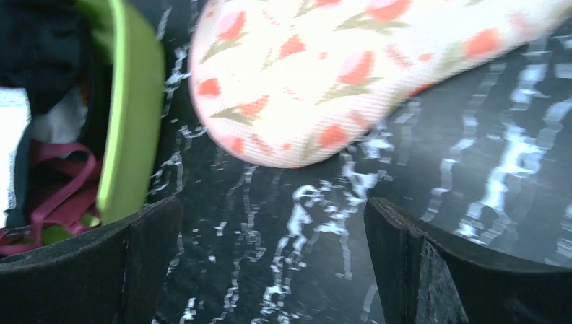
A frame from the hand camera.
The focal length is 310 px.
estimated 3D distance, the spot at column 490, row 86 to the spot at column 482, row 142 (cm): 4.2
estimated 3D distance, the spot at column 312, row 113 to the spot at column 82, row 177 (cm): 20.3
estimated 3D distance, the spot at column 142, row 194 to the spot at column 44, row 136 (cm): 10.1
the spot at column 420, row 302 depth (cm): 9.0
the spot at column 490, row 86 z-depth (cm): 23.0
